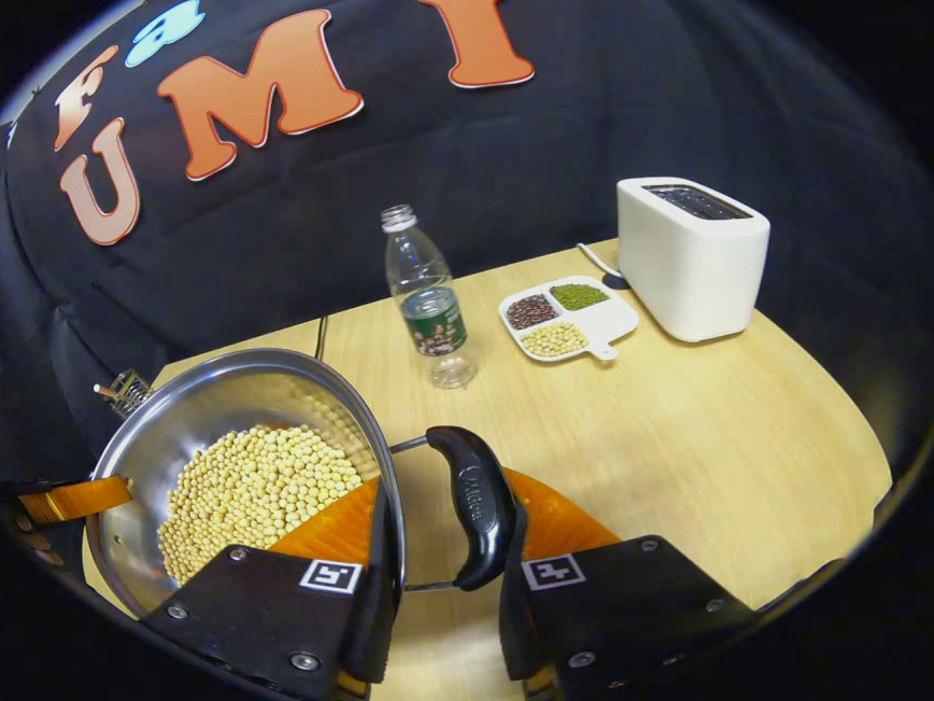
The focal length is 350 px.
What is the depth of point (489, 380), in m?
0.38
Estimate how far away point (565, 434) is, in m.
0.29
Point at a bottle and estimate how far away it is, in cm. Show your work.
Location: (418, 271)
Edges: (398, 307), (451, 287)
Size in pixels = sqrt((451 - 398)**2 + (307 - 287)**2) = 57 px
Physical size ~ 5.5 cm
Distance from the camera = focal length * physical size / size in pixels = 350 * 5.5 / 57 = 33.8 cm
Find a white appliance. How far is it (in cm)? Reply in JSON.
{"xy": [695, 236], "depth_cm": 24.9}
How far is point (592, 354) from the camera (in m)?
0.36
